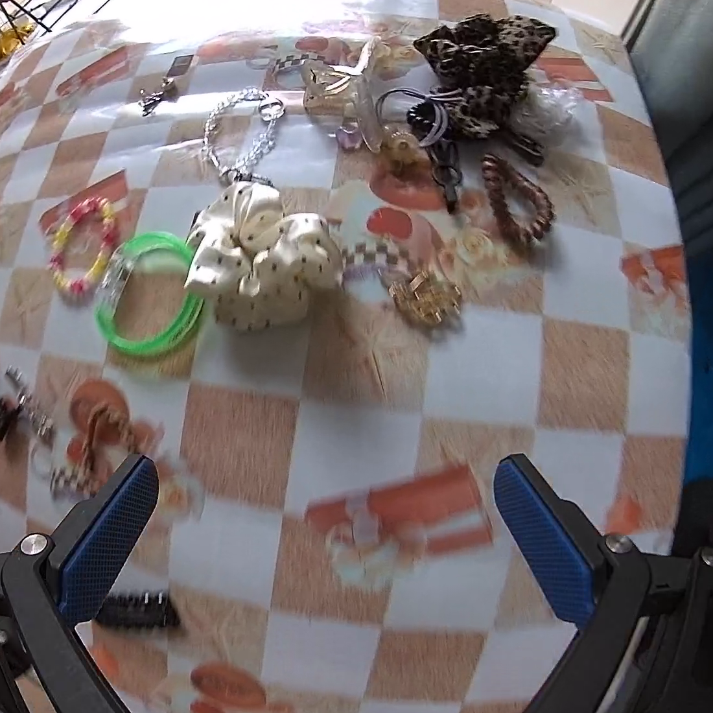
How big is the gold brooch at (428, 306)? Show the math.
Physical span ≈ 3.1 cm
Endpoints: (418, 273), (435, 326)
Span in pixels = √((435 - 418)² + (326 - 273)²) = 56 px
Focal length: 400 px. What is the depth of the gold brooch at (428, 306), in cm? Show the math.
Distance = focal length · physical span / span in pixels = 400 · 3.1 / 56 = 22.1 cm
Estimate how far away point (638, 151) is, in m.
0.21
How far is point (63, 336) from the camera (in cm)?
23.9
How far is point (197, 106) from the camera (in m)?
0.26
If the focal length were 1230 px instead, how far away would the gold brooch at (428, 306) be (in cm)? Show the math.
Distance = focal length · physical span / span in pixels = 1230 · 3.1 / 56 = 68.1 cm
